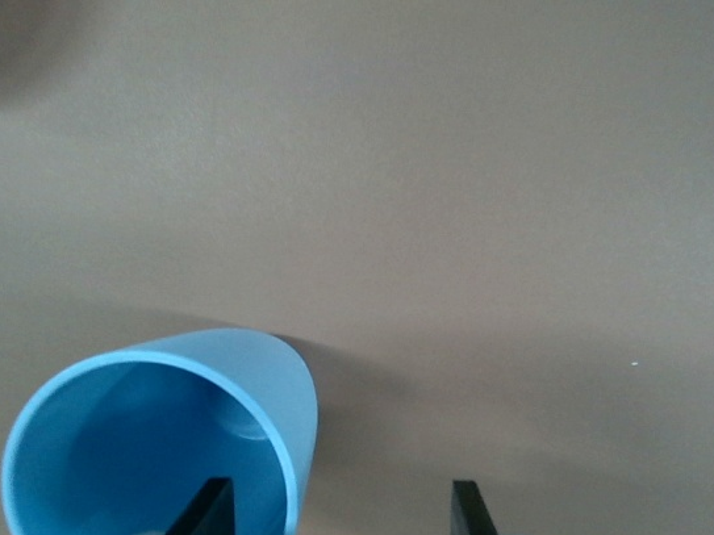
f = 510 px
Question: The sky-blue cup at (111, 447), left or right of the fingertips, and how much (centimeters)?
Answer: 8.1 cm left

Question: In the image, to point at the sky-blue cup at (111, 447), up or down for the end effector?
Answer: up

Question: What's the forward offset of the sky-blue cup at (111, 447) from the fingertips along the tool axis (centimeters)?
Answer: 1.2 cm

